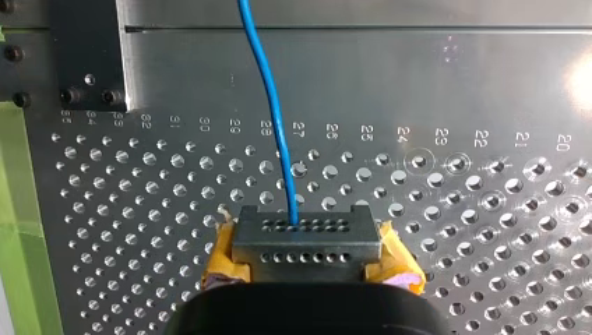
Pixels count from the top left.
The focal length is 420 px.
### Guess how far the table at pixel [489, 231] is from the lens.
9.4 inches

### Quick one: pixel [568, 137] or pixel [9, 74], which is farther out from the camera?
pixel [9, 74]

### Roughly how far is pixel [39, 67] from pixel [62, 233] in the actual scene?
4.7 inches

